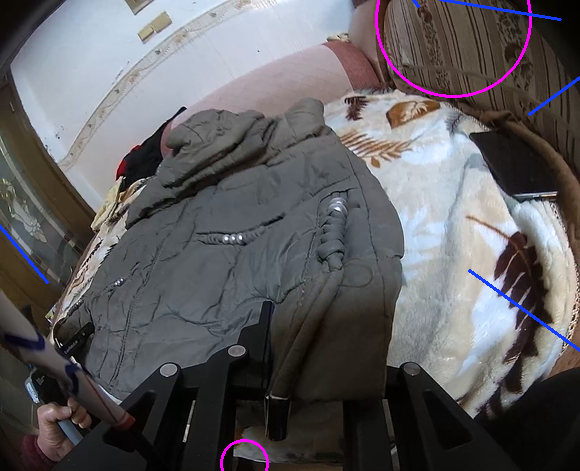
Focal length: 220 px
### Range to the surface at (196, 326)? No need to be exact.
151mm

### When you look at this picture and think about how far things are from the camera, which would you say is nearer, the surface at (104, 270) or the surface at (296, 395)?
The surface at (296, 395)

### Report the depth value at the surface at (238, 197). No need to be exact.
274mm

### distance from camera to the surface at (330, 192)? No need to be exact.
182mm

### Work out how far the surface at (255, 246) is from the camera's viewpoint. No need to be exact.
189mm

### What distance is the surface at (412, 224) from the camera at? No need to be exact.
163mm

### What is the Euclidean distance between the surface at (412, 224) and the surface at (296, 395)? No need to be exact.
158mm

